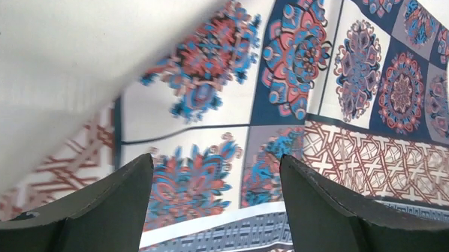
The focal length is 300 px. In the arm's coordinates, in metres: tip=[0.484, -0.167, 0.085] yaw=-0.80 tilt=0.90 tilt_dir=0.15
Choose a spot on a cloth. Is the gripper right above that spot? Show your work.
Cloth: pixel (319, 66)
Where the gripper would land: (160, 137)
Error right in the picture ≈ 0.163 m
Error up in the picture ≈ 0.048 m
Picture right, in the arm's axes = (cos(yaw), sin(yaw)) = (cos(-0.80), sin(-0.80)) = (0.697, -0.717)
Picture up, in the arm's axes = (-sin(yaw), cos(yaw)) = (0.717, 0.697)
Move = error right × picture right + error up × picture up = 0.163 × (0.697, -0.717) + 0.048 × (0.717, 0.697) = (0.148, -0.083) m
Target = tip + move = (0.484, -0.167) + (0.148, -0.083) = (0.632, -0.250) m
Distance to move = √(0.148² + (-0.083)²) = 0.170 m
Lined up (within 0.02 m)? 0.170 ≥ 0.02, so no
